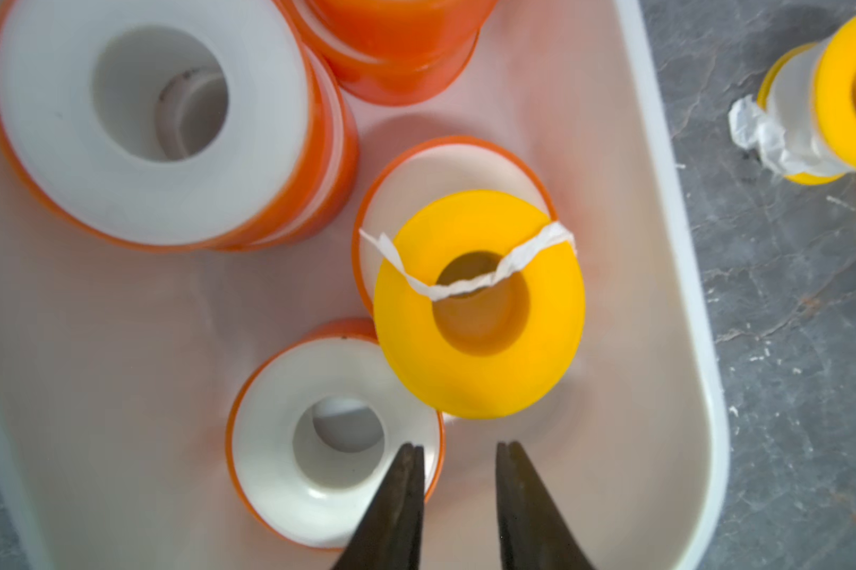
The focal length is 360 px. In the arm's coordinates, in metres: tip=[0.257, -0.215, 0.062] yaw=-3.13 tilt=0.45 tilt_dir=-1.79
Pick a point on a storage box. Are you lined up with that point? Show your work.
Storage box: at (663, 165)
Where the gripper would land: (450, 409)
Error right in the picture: about 0.049 m
Error up in the picture: about 0.070 m
Picture right, in the arm's axes = (cos(yaw), sin(yaw)) = (cos(-3.13), sin(-3.13)) = (-1.000, -0.012)
Picture up, in the arm's axes = (-sin(yaw), cos(yaw)) = (0.012, -1.000)
Move = error right * picture right + error up * picture up = 0.049 * (-1.000, -0.012) + 0.070 * (0.012, -1.000) = (-0.048, -0.071) m
New position = tip + move = (0.257, -0.215) + (-0.048, -0.071) = (0.209, -0.286) m
Distance to move = sqrt((-0.048)^2 + (-0.071)^2) = 0.086 m
Lined up (within 0.02 m)? 0.086 >= 0.02, so no
